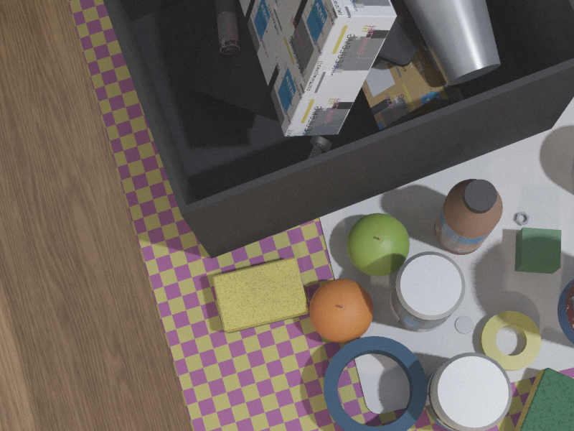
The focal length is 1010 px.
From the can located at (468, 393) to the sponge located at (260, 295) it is 24.1 cm.
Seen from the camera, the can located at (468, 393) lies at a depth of 94.5 cm.
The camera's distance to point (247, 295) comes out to 105.5 cm.
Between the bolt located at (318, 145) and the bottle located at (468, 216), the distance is 21.1 cm.
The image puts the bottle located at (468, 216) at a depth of 95.6 cm.
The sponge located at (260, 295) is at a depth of 105.5 cm.
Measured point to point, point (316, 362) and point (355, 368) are 4.1 cm apart.
